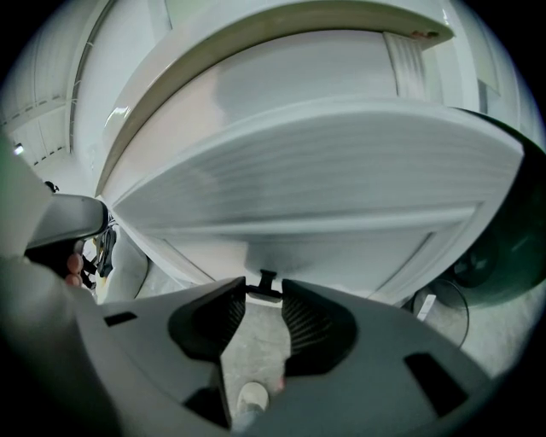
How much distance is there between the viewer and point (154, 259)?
523mm

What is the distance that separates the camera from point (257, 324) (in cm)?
50.2

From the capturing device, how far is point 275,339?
0.434 m
